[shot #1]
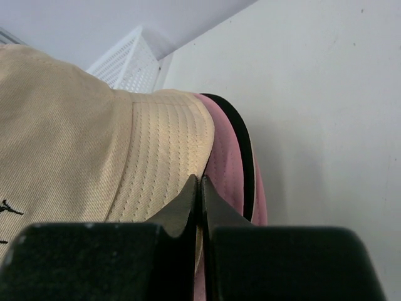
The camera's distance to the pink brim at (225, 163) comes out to 16.0cm.
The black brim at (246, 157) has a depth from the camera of 16.4cm.
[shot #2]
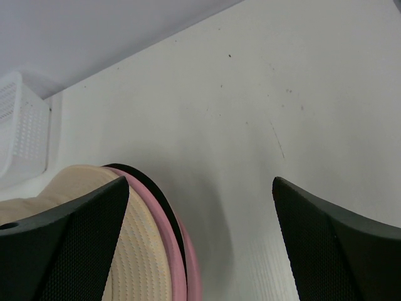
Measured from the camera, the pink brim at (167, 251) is 26.8cm away.
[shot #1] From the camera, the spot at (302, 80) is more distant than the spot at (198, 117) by 16.3cm.
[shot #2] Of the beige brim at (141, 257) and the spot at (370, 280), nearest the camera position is the spot at (370, 280).
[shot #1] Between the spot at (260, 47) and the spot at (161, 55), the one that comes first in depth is the spot at (260, 47).
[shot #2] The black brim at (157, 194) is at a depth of 29.3cm.
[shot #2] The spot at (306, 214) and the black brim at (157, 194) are 21.7cm apart.
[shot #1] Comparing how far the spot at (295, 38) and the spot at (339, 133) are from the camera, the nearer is the spot at (339, 133).
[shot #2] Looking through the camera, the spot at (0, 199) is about 62.7cm away.
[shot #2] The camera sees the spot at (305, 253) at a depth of 10.2cm.
